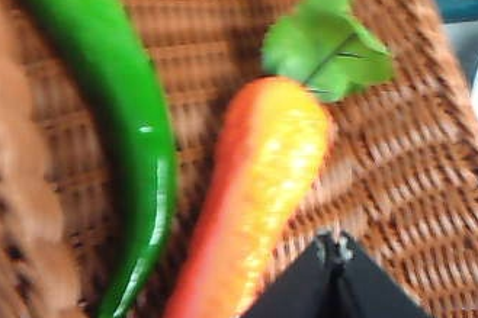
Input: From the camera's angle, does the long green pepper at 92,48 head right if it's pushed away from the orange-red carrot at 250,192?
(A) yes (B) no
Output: B
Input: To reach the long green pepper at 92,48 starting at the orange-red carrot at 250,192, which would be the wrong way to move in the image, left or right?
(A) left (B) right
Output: B
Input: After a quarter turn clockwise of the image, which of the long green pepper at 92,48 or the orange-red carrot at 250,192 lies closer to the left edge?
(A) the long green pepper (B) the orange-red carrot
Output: B
